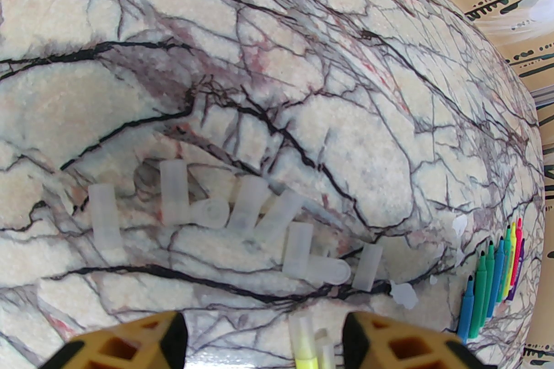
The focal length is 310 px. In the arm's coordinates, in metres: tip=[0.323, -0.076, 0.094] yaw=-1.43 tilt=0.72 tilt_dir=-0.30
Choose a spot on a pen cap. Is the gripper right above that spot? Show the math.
Pen cap: pixel (302, 333)
Where the gripper would land: (197, 276)
Gap right in the picture: about 0.072 m
Gap up in the picture: about -0.048 m
Picture right, in the arm's axes = (cos(yaw), sin(yaw)) = (cos(-1.43), sin(-1.43)) = (0.140, -0.990)
Picture up, in the arm's axes = (-sin(yaw), cos(yaw)) = (0.990, 0.140)
Move = gap right * picture right + gap up * picture up = 0.072 * (0.140, -0.990) + (-0.048) * (0.990, 0.140) = (-0.037, -0.078) m
Goal = tip + move = (0.323, -0.076) + (-0.037, -0.078) = (0.286, -0.154) m
Length of the move = sqrt((-0.037)^2 + (-0.078)^2) = 0.086 m
Lined up (within 0.02 m)? 0.086 >= 0.02, so no
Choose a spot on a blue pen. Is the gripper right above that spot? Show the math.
Blue pen: pixel (499, 258)
Where the gripper would land: (197, 276)
Gap right in the picture: about 0.394 m
Gap up in the picture: about -0.035 m (measured in the arm's xy plane; from this camera angle, the point appears above the landing spot)
Picture right, in the arm's axes = (cos(yaw), sin(yaw)) = (cos(-1.43), sin(-1.43)) = (0.140, -0.990)
Picture up, in the arm's axes = (-sin(yaw), cos(yaw)) = (0.990, 0.140)
Move = gap right * picture right + gap up * picture up = 0.394 * (0.140, -0.990) + (-0.035) * (0.990, 0.140) = (0.021, -0.395) m
Goal = tip + move = (0.323, -0.076) + (0.021, -0.395) = (0.344, -0.471) m
Length of the move = sqrt(0.021^2 + (-0.395)^2) = 0.396 m
Lined up (within 0.02 m)? 0.396 >= 0.02, so no
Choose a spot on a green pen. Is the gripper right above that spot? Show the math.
Green pen: pixel (481, 273)
Where the gripper would land: (197, 276)
Gap right in the picture: about 0.328 m
Gap up in the picture: about -0.042 m
Picture right, in the arm's axes = (cos(yaw), sin(yaw)) = (cos(-1.43), sin(-1.43)) = (0.140, -0.990)
Picture up, in the arm's axes = (-sin(yaw), cos(yaw)) = (0.990, 0.140)
Move = gap right * picture right + gap up * picture up = 0.328 * (0.140, -0.990) + (-0.042) * (0.990, 0.140) = (0.004, -0.331) m
Goal = tip + move = (0.323, -0.076) + (0.004, -0.331) = (0.327, -0.407) m
Length of the move = sqrt(0.004^2 + (-0.331)^2) = 0.331 m
Lined up (within 0.02 m)? 0.331 >= 0.02, so no
